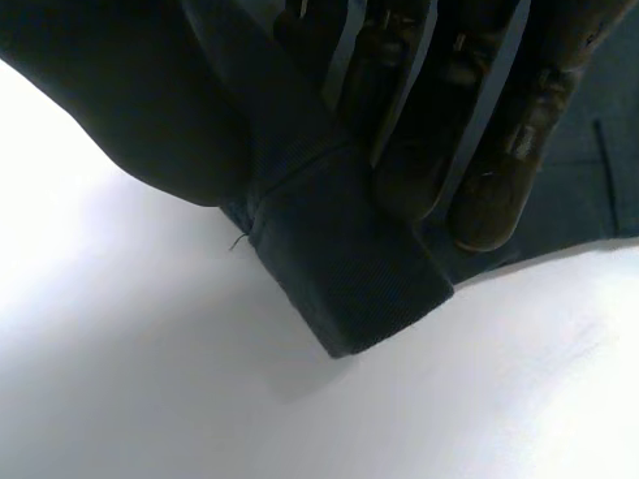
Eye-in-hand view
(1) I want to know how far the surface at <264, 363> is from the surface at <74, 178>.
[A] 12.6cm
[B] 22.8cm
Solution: A
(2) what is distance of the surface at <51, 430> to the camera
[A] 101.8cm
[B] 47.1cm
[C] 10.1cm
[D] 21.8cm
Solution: D
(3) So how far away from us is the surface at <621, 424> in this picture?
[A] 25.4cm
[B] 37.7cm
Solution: A
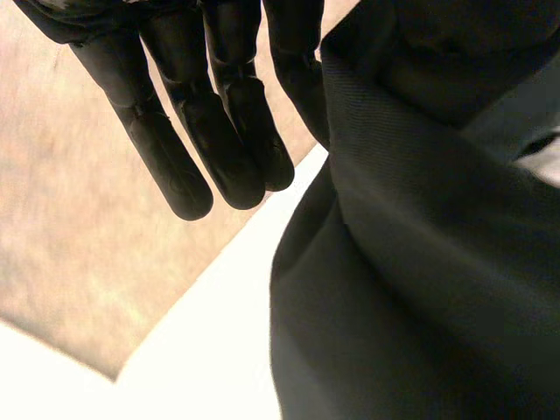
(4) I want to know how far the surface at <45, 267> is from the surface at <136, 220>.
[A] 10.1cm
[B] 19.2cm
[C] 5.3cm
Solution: B
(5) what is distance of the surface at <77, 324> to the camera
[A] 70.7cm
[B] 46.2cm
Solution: A
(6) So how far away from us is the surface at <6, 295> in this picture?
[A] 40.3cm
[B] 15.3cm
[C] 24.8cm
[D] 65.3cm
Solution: D
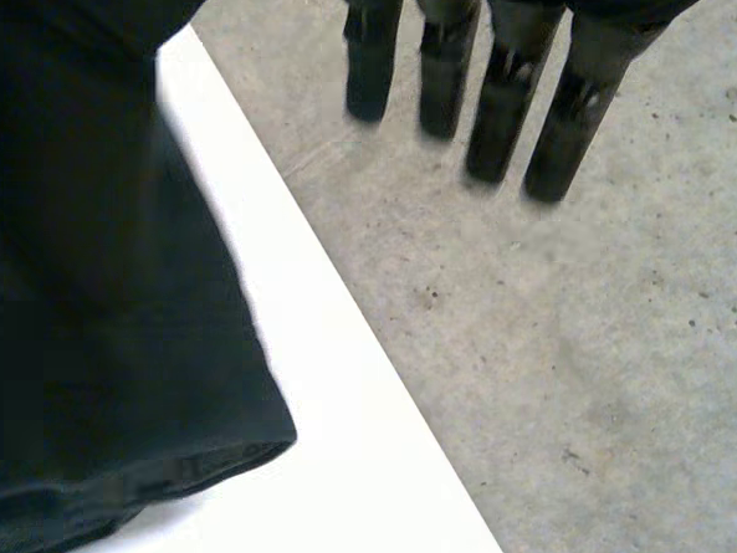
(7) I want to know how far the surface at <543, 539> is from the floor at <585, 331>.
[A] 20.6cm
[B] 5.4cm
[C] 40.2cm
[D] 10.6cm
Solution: A
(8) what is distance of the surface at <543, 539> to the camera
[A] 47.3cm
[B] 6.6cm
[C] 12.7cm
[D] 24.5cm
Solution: A
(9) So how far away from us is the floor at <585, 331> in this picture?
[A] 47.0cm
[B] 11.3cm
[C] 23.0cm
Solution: A
